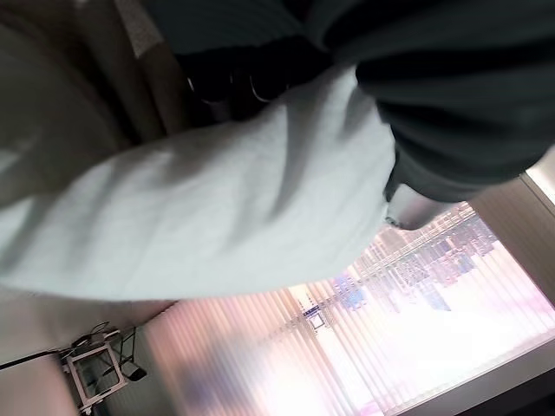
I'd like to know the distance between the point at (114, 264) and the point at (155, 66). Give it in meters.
Around 0.093 m
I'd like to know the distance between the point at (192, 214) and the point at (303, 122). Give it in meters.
Around 0.046 m
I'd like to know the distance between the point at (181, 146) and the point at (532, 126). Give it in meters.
Around 0.093 m
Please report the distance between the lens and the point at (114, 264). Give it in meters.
Around 0.084 m
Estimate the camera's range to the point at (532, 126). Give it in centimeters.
Around 6.1 cm
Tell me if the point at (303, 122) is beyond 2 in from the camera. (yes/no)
Yes
